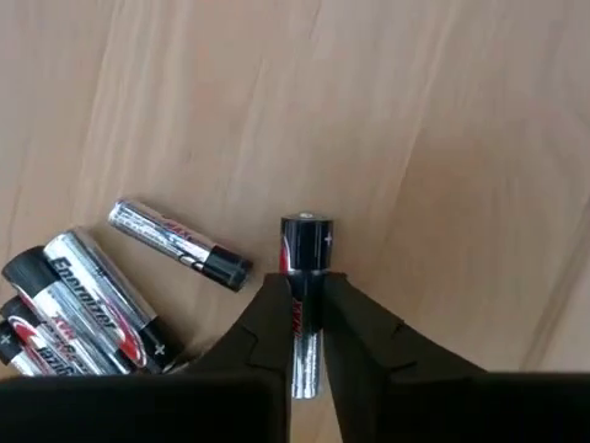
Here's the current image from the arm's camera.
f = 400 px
- distance left right from fingers to the silvery battery at (302, 295)?
- Left by 0.4 cm.
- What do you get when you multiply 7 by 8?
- Multiplying 7 by 8 gives 56.
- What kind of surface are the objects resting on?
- Light-coloured wood
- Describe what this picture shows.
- A black gripper is positioned over one of several black and silver batteries scattered on a light wooden surface.
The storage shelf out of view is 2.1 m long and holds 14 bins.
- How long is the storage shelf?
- 2.1 m
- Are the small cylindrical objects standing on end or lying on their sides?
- Lying on their sides
